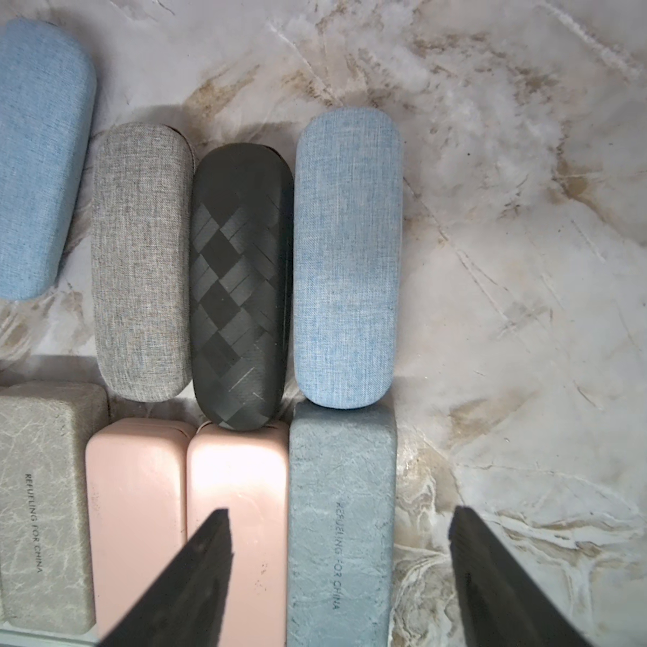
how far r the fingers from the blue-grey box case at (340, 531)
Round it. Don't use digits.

Fourteen centimetres.

